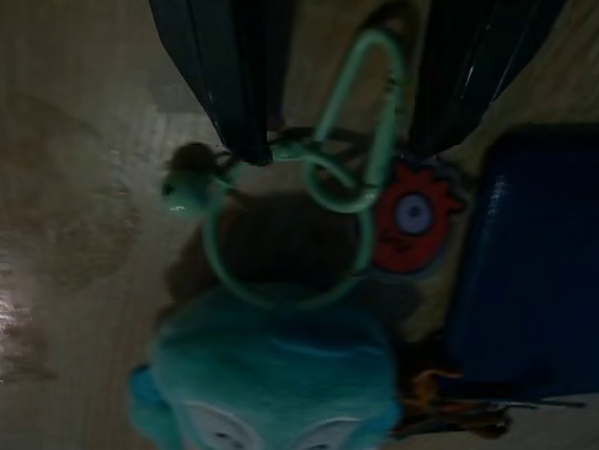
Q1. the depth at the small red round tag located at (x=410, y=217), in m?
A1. 0.126

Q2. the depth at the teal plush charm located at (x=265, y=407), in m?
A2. 0.115

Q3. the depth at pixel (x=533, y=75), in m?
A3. 0.107

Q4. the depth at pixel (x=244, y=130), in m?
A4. 0.088

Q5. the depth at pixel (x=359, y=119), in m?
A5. 0.111

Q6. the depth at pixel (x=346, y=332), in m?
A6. 0.124

